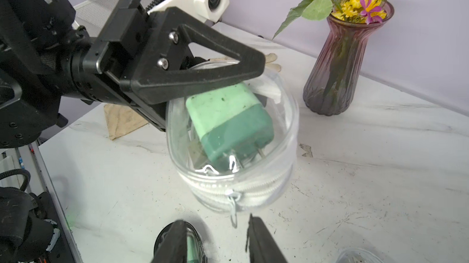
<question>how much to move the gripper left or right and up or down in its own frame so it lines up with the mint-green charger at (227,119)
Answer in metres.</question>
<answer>0.006 m right and 0.034 m up</answer>
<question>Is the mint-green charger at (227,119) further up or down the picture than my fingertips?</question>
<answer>up</answer>
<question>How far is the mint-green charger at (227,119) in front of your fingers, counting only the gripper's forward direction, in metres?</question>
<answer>roughly 0.039 m</answer>
